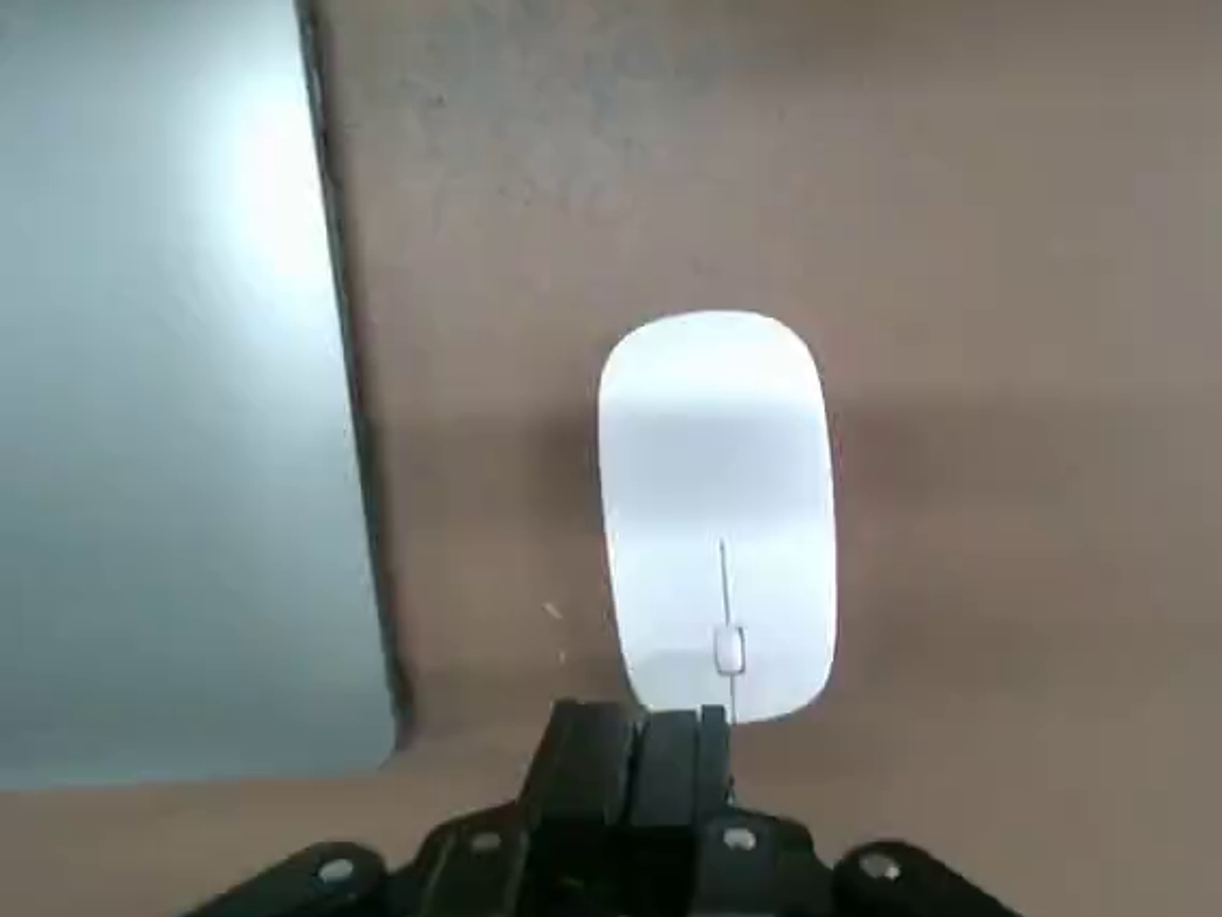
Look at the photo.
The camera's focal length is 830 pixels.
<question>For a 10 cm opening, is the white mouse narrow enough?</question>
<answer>yes</answer>
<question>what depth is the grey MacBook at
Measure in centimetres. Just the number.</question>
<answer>22.1</answer>
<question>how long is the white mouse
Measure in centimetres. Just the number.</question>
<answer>10.7</answer>
